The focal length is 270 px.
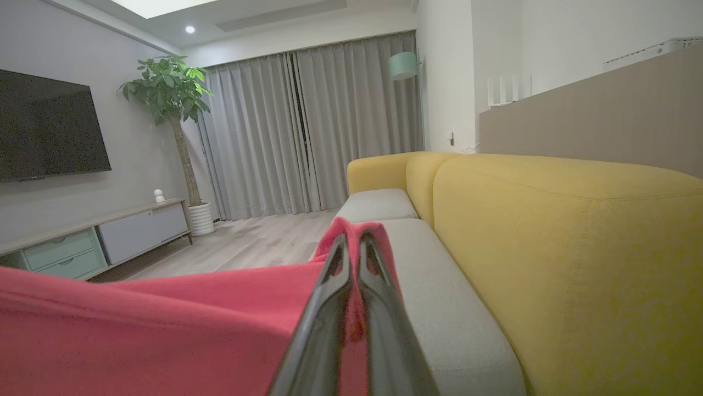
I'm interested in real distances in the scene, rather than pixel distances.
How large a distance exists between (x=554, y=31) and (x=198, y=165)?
3798 millimetres

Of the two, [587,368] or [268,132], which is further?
[268,132]

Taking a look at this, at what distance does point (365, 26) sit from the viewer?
3.117 metres

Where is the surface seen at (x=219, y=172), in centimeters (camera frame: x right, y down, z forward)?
(-183.8, -65.4, 374.2)

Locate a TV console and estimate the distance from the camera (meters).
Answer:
(94, 242), 1.854 meters

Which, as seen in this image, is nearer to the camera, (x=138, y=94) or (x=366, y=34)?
(x=138, y=94)

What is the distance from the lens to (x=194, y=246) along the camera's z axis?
2.791 m

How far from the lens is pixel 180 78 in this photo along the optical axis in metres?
2.744

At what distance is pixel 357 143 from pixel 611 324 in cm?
328.5

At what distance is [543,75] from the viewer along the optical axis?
4.321 ft

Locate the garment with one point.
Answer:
(165, 319)

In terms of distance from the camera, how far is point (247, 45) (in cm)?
328.9

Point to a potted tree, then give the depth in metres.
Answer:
(176, 110), 2.864 metres

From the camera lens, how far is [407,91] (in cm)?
328.5

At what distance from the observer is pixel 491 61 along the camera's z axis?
4.855 feet

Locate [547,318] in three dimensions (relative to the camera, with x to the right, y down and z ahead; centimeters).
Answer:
(35.7, 17.9, 48.6)

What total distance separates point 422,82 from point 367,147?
3.145ft

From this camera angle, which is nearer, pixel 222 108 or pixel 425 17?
pixel 425 17

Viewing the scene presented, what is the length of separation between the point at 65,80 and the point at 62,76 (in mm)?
30

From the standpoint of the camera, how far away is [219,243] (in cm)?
275.6
